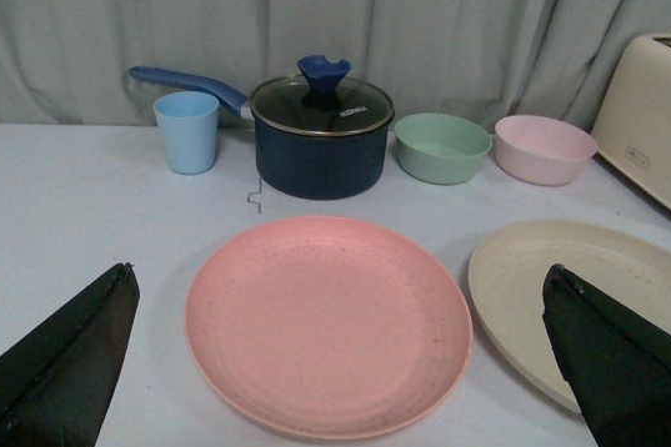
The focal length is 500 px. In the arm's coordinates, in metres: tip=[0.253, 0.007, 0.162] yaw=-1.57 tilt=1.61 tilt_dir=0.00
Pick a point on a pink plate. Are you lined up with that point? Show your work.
Pink plate: pixel (329, 322)
Spot straight below the gripper: below the image
Offset right in the image: about 0.039 m
Offset up in the image: about 0.229 m
Image right, in the arm's axes = (cos(yaw), sin(yaw)) = (cos(-1.57), sin(-1.57)) = (0.001, -1.000)
Image up, in the arm's axes = (-sin(yaw), cos(yaw)) = (1.000, 0.001)
Move = offset right * image right + offset up * image up = 0.039 * (0.001, -1.000) + 0.229 * (1.000, 0.001) = (0.229, -0.039) m
New position = tip + move = (0.253, 0.007) + (0.229, -0.039) = (0.482, -0.032) m
Distance to move = sqrt(0.229^2 + (-0.039)^2) = 0.232 m
Lined up (within 0.02 m)? 0.232 >= 0.02, so no
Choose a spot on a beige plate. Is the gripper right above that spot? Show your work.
Beige plate: pixel (522, 287)
Spot straight below the gripper: below the image
Offset right in the image: about 0.217 m
Offset up in the image: about 0.264 m
Image right, in the arm's axes = (cos(yaw), sin(yaw)) = (cos(-1.57), sin(-1.57)) = (0.001, -1.000)
Image up, in the arm's axes = (-sin(yaw), cos(yaw)) = (1.000, 0.001)
Move = offset right * image right + offset up * image up = 0.217 * (0.001, -1.000) + 0.264 * (1.000, 0.001) = (0.264, -0.217) m
New position = tip + move = (0.253, 0.007) + (0.264, -0.217) = (0.517, -0.210) m
Distance to move = sqrt(0.264^2 + (-0.217)^2) = 0.342 m
Lined up (within 0.02 m)? 0.342 >= 0.02, so no
